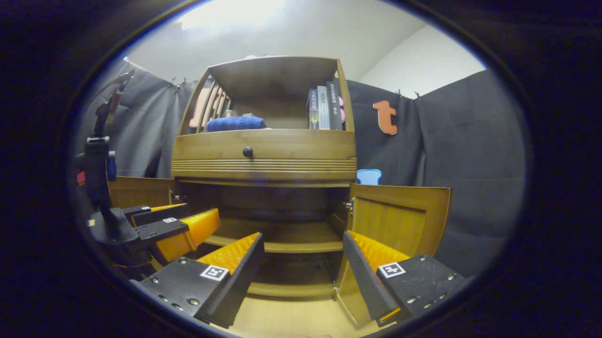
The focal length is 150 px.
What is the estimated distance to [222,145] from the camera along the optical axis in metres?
0.331

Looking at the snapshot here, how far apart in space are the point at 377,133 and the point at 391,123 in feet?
0.511

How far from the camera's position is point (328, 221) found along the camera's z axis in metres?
0.569

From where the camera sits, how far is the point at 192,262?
0.063 metres

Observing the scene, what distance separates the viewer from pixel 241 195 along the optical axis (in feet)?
1.941

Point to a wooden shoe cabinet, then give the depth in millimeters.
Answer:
(263, 155), 334 millimeters

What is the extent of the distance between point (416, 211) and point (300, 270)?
61.9 cm

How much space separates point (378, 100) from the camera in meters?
0.830

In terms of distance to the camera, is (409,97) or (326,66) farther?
(409,97)

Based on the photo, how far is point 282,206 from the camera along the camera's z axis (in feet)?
1.993

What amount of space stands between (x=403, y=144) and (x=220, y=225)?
3.556 feet

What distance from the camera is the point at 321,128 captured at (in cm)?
47.9

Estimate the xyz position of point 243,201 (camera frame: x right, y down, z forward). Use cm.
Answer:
(-24.4, 13.9, 59.0)

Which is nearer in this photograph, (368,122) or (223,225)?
(223,225)

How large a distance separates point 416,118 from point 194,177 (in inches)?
51.97

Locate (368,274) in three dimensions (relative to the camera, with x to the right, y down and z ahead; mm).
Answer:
(42, 74, 68)

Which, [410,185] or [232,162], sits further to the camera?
[410,185]

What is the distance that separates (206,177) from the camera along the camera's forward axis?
0.318 m
